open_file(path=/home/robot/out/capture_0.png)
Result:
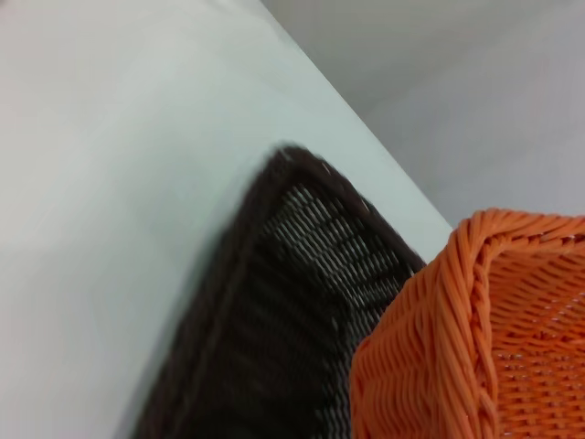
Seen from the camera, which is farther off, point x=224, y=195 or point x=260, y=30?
point x=260, y=30
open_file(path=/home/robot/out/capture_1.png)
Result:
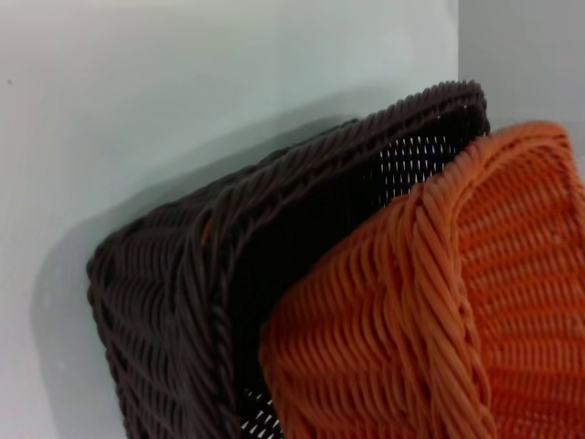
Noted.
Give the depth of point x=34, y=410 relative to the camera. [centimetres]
24.2
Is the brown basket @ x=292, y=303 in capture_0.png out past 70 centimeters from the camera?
no
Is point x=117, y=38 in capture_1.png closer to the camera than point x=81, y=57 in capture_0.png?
yes
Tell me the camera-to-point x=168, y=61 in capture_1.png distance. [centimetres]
26.6
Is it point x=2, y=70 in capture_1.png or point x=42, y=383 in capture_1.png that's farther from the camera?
point x=42, y=383 in capture_1.png
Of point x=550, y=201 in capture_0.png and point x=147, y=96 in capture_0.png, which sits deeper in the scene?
point x=550, y=201 in capture_0.png
